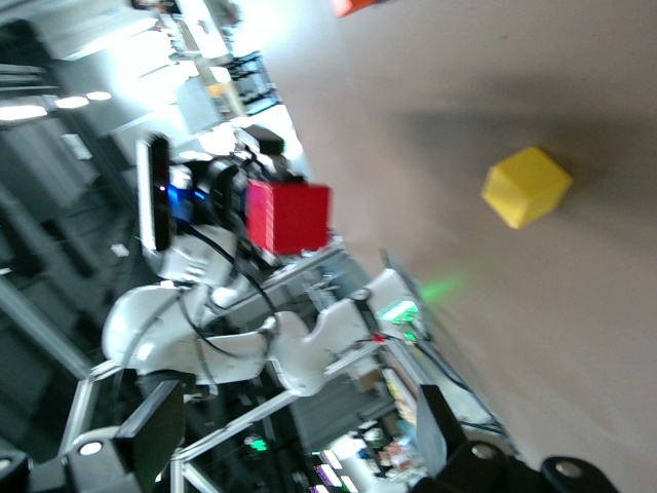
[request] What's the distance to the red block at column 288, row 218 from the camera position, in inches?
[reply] 13.1 inches.
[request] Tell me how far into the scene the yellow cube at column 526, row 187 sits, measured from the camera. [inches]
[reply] 14.0 inches.
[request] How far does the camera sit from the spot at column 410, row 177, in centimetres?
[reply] 68.9 centimetres.
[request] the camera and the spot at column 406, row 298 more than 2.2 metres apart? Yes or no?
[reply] No.
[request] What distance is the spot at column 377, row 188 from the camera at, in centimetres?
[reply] 88.8 centimetres.
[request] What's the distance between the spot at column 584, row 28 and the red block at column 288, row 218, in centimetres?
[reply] 25.7 centimetres.
